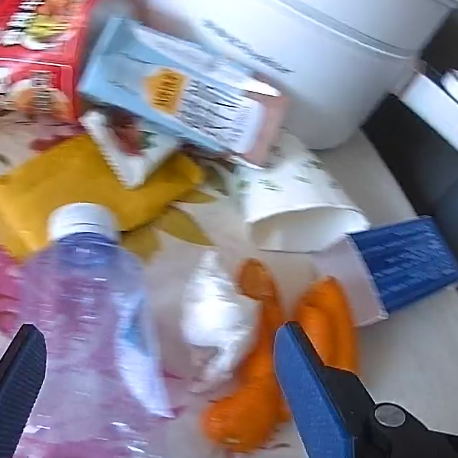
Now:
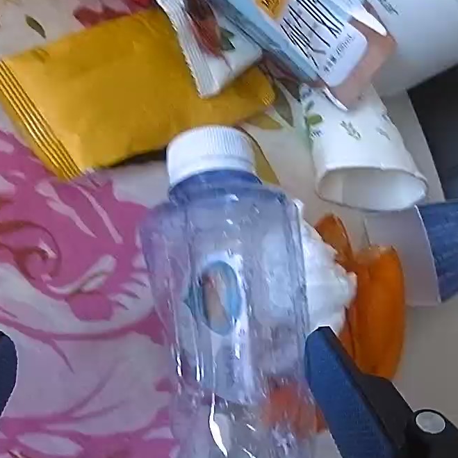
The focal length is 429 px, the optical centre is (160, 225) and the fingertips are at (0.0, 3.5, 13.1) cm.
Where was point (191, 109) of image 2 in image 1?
[120, 199]
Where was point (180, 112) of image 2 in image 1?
[112, 203]
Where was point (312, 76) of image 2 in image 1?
[218, 149]
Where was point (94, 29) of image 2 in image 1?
[45, 154]
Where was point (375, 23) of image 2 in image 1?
[267, 88]
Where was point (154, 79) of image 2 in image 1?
[87, 182]
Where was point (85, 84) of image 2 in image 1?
[34, 195]
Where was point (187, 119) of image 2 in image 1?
[118, 208]
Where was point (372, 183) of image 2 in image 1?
[305, 225]
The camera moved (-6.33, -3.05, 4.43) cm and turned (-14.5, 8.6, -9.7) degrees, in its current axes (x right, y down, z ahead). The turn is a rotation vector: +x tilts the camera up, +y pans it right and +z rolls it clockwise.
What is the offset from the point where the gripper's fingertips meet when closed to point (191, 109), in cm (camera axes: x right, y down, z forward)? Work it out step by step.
In image 1: (120, 199)
Lens distortion: small
With the camera's turn undone = (120, 199) rotated by (14.5, -8.6, 9.7) degrees = (65, 71)
Parallax in x = 65 − 191 = -126 px
Pixels from centre = 65 − 160 = -95 px
Depth = (focal length × move right − pixels from centre × move ahead) / parallax = (429 × (-6.33) − (-95) × 4.43) / (-126) = (-2715.57 − (-420.85)) / (-126) = -2294.72 / (-126) = 18.2 cm
Right of the camera ≈ 1.4 cm
Down from the camera ≈ -5.1 cm
Offset = (right, down, depth) − fingertips = (1.4, -5.1, 18.2) − (0.0, 3.5, 13.1) = (1.4, -8.6, 5.1) cm
Is that point where the fingertips would close? no
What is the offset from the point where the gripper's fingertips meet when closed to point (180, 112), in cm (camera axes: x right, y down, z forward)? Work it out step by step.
In image 1: (112, 203)
Lens distortion: small
With the camera's turn undone = (112, 203) rotated by (14.5, -8.6, 9.7) degrees = (56, 74)
Parallax in x = 56 − 180 = -124 px
Pixels from centre = 56 − 160 = -104 px
Depth = (focal length × move right − pixels from centre × move ahead) / parallax = (429 × (-6.33) − (-104) × 4.43) / (-124) = (-2715.57 − (-460.72)) / (-124) = -2254.85 / (-124) = 18.2 cm
Right of the camera = (x − centre x) × depth / focal length = (180 − 160) × 18.2 / 429 = 0.8 cm
Down from the camera = (y − centre y) × depth / focal length = (112 − 225) × 18.2 / 429 = -4.8 cm
Offset = (right, down, depth) − fingertips = (0.8, -4.8, 18.2) − (0.0, 3.5, 13.1) = (0.8, -8.3, 5.1) cm
Is that point where the fingertips would close? no
